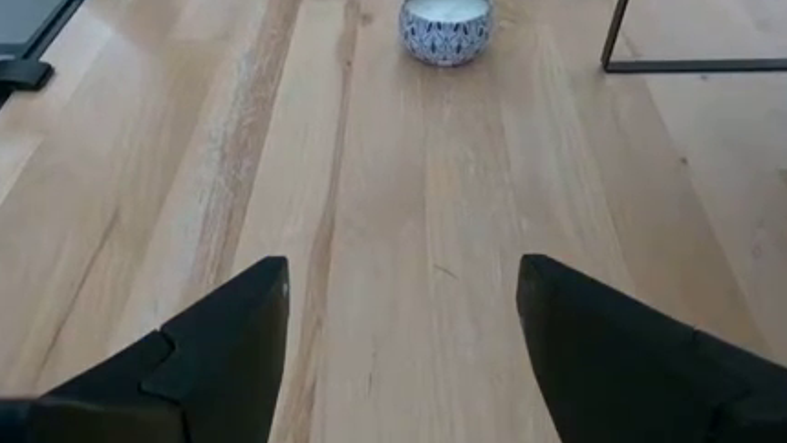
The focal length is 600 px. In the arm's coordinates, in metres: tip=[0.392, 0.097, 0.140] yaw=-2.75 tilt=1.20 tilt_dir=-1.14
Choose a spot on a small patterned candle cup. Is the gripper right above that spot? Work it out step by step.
Small patterned candle cup: at (445, 15)
Where the gripper would land: below the image
Offset right in the image ≈ 0.046 m
Offset up in the image ≈ 0.281 m
Image right, in the arm's axes = (cos(yaw), sin(yaw)) = (cos(-2.75), sin(-2.75)) = (-0.924, -0.382)
Image up, in the arm's axes = (-sin(yaw), cos(yaw)) = (0.382, -0.924)
Move = offset right * image right + offset up * image up = 0.046 * (-0.924, -0.382) + 0.281 * (0.382, -0.924) = (0.065, -0.277) m
New position = tip + move = (0.392, 0.097) + (0.065, -0.277) = (0.457, -0.180) m
Length of the move = sqrt(0.065^2 + (-0.277)^2) = 0.285 m
Lined up (within 0.02 m)? 0.285 >= 0.02, so no
